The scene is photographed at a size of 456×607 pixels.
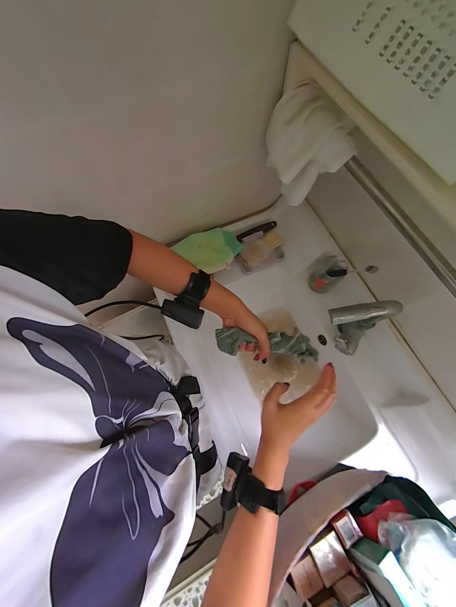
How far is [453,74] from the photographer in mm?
207

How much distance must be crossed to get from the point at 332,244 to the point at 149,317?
57.3 centimetres

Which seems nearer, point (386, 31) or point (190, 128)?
point (386, 31)

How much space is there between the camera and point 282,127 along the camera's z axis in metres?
0.416

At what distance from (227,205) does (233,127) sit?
0.184 metres

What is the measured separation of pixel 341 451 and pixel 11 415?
2.003ft

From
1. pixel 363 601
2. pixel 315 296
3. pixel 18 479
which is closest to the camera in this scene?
pixel 18 479

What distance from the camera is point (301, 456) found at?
548 mm

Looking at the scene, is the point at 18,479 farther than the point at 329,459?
No

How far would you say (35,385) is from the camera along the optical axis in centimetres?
16.9

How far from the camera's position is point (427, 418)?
0.493 metres

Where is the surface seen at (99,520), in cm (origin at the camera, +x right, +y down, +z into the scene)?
(-9.2, 15.4, 16.7)

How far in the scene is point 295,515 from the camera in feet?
1.239

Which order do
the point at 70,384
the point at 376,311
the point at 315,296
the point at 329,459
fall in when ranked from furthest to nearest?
1. the point at 315,296
2. the point at 329,459
3. the point at 376,311
4. the point at 70,384

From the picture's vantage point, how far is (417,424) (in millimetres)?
504

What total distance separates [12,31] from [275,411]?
51.5 cm

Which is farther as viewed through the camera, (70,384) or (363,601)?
(363,601)

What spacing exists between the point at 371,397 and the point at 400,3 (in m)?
0.635

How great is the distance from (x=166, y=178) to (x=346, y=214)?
428 millimetres

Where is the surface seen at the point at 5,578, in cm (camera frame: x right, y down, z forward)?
(-11.5, 14.3, 12.2)

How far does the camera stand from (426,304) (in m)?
0.450

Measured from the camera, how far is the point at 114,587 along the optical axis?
154mm

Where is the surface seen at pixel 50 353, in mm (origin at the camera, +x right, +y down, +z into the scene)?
(-145, 41, 192)
